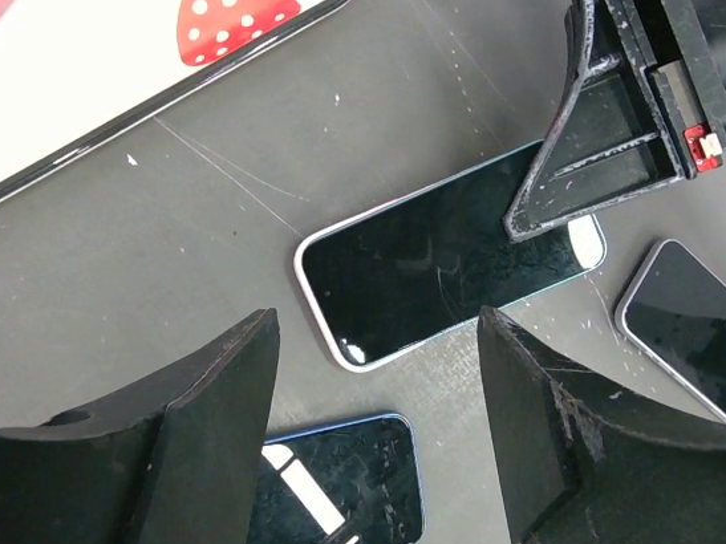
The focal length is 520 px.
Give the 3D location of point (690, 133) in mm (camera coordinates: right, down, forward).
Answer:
(138, -59, 212)

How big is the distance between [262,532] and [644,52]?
0.927ft

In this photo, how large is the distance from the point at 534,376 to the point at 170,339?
208mm

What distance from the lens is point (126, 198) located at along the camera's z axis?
0.26 meters

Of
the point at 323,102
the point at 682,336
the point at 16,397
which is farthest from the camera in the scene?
the point at 682,336

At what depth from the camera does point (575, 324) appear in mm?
315

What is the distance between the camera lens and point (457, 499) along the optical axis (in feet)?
0.95

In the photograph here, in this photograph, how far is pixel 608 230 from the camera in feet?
1.07

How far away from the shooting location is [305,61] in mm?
286

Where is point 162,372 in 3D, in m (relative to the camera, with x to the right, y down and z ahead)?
(-0.038, 0.019, 0.098)

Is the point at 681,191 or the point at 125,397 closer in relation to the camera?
the point at 125,397

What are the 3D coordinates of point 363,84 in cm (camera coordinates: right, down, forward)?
(0.0, -10.8, 29.3)

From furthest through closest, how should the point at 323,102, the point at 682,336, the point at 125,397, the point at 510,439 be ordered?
the point at 682,336 > the point at 323,102 > the point at 510,439 > the point at 125,397

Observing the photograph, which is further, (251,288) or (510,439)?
(251,288)

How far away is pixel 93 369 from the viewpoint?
0.25m

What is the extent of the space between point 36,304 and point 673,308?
359 mm

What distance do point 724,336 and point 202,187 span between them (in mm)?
335

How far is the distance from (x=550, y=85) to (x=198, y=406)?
1.024 feet

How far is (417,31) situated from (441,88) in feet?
0.12

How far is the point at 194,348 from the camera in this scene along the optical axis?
0.26 metres

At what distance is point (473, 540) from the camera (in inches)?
11.39

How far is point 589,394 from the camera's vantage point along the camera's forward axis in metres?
0.09
